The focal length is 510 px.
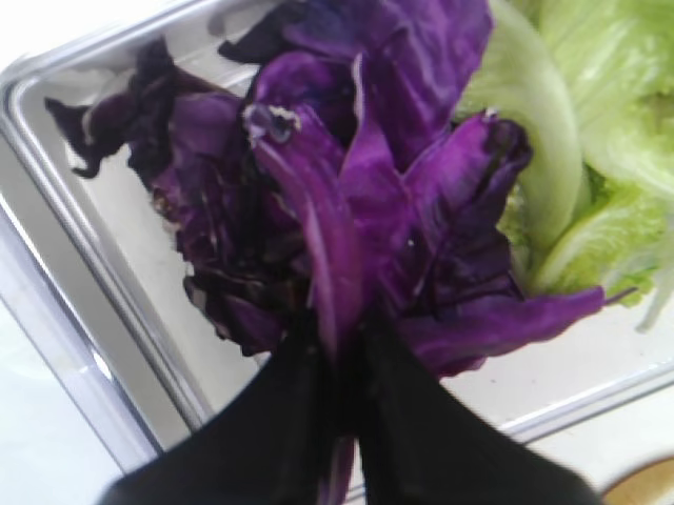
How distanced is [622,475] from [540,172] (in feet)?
0.487

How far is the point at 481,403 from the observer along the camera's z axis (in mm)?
195

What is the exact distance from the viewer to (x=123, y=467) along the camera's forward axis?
19.1 cm

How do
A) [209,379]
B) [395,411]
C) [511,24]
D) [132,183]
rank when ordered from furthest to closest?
1. [209,379]
2. [132,183]
3. [511,24]
4. [395,411]

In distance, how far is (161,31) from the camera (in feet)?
0.386

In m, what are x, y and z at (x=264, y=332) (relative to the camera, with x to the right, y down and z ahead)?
(-0.022, 0.031, 0.155)

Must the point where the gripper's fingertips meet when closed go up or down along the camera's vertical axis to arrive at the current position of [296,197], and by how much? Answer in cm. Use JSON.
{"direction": "up", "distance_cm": 3.4}

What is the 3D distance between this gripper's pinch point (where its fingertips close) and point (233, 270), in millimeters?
40

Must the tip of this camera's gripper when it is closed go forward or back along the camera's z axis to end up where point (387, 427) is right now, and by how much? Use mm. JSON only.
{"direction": "back", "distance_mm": 51}

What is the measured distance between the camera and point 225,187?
0.438 ft

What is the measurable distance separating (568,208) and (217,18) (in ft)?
0.346

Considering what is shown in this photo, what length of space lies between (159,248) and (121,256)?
0.48 inches

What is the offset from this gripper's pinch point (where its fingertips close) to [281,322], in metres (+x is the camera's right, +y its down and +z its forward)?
(-0.018, 0.000, 0.032)

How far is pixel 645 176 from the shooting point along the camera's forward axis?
138mm

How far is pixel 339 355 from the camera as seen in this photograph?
0.354 ft

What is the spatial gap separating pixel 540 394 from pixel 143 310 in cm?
14.7

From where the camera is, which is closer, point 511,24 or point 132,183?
point 511,24

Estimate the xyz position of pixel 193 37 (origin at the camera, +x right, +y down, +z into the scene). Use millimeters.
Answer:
(-39, -51, 139)

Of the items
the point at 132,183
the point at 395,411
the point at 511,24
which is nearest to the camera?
the point at 395,411

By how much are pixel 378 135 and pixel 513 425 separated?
135 mm

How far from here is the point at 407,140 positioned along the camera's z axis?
0.134 metres

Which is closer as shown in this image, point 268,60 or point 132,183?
point 268,60

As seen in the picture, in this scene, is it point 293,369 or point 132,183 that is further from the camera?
point 132,183

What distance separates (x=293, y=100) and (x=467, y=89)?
0.046 m

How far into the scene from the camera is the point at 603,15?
11.9 cm

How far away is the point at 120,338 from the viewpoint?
175mm

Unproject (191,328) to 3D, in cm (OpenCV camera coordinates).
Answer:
(-5.0, 3.4, 17.6)
